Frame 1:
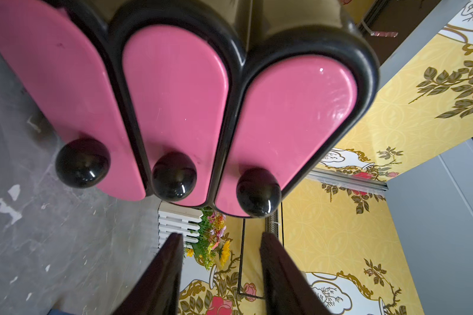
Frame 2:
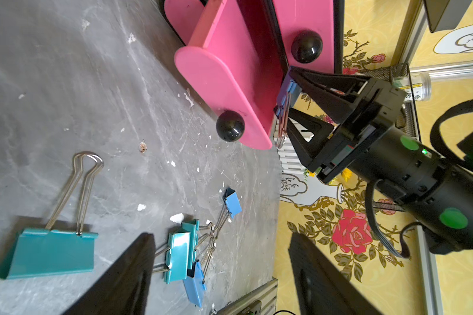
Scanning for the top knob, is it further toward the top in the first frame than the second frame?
No
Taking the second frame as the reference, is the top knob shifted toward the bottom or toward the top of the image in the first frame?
Toward the bottom
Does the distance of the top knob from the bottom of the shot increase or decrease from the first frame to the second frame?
Increase
